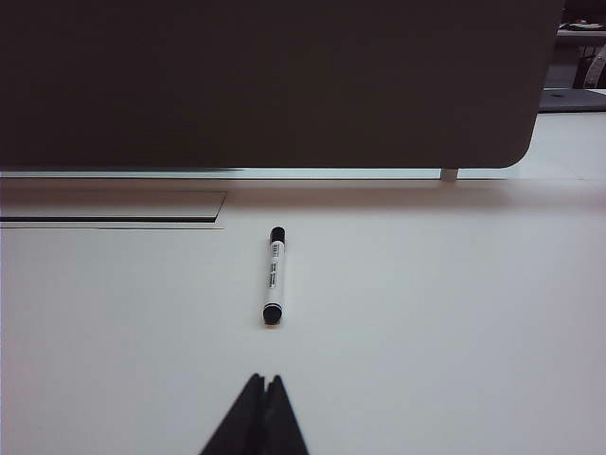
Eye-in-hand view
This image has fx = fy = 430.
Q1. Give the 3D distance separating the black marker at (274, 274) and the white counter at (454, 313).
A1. 16.1 centimeters

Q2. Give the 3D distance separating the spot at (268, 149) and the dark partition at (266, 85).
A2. 8.7 centimeters

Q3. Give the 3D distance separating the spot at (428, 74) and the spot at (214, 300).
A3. 38.3 centimeters

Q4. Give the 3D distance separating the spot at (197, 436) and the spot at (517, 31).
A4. 54.1 centimeters

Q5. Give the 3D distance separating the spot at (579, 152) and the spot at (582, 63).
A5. 337.8 centimeters

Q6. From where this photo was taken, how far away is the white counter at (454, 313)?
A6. 36.9 centimeters

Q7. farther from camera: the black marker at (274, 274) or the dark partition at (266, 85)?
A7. the dark partition

